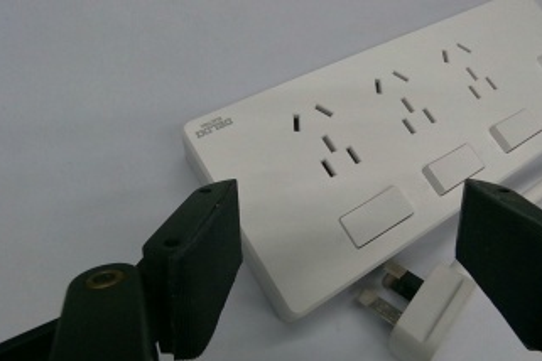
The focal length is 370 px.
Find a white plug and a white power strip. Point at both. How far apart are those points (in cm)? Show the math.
White plug: at (421, 317), depth: about 12.6 cm
White power strip: at (390, 134), depth: about 15.8 cm
Offset across the image: about 6.9 cm
Depth offset = 15.8 - 12.6 = 3.2 cm
Total distance = sqrt(offset across the image^2 + depth offset^2) = sqrt(6.9^2 + 3.2^2) = 7.6 cm
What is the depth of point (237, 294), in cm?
14.6
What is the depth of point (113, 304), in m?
0.063
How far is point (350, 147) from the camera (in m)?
0.151
